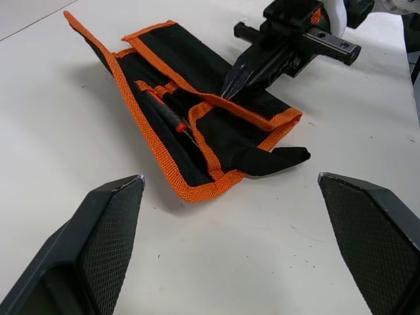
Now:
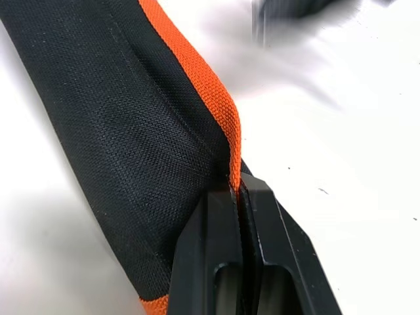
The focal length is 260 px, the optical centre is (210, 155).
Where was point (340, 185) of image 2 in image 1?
[318, 123]
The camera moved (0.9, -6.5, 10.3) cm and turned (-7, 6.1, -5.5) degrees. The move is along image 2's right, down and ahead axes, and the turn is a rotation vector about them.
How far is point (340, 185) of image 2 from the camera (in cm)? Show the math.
In image 1: (318, 123)
Lens distortion: small
With the camera's turn undone = (318, 123) rotated by (7, -6.1, 5.5) degrees = (293, 101)
Disparity in y = 101 - 185 = -84 px
Pixels from centre = 101 - 155 = -54 px
Depth = (focal length * move down - pixels from centre * move ahead) / disparity = (260 * (-6.5) - (-54) * 10.3) / (-84) = (-1690 - (-556.2)) / (-84) = -1133.8 / (-84) = 13.5 cm
